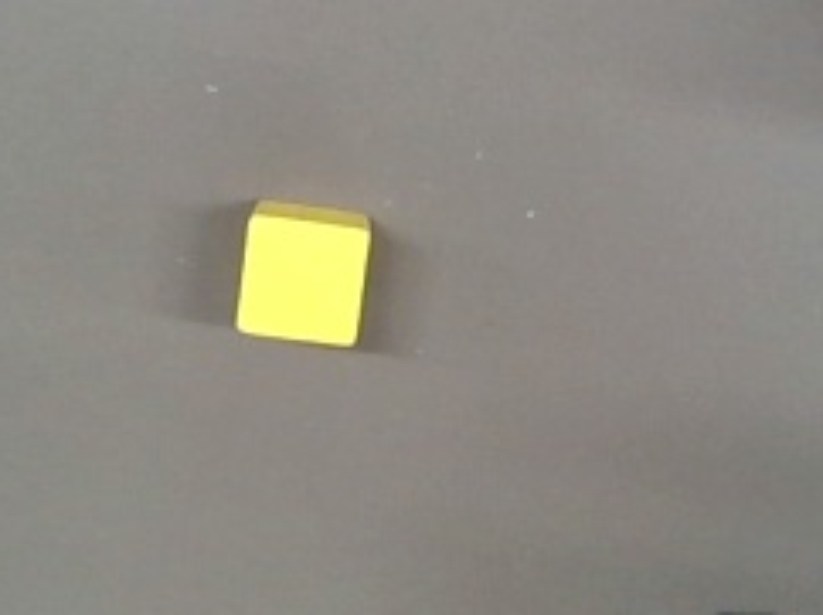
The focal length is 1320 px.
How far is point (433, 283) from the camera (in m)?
0.591
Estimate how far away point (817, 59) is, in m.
0.588
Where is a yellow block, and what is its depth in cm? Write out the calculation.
Position in the image: (300, 290)
Endpoints: (295, 337), (312, 209)
Size in the image = sqrt((312 - 295)^2 + (337 - 209)^2) = 129 px
True size ≈ 5.3 cm
Depth = focal length * true size / size in the image = 1320 * 5.3 / 129 = 54.2 cm
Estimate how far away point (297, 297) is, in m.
0.540
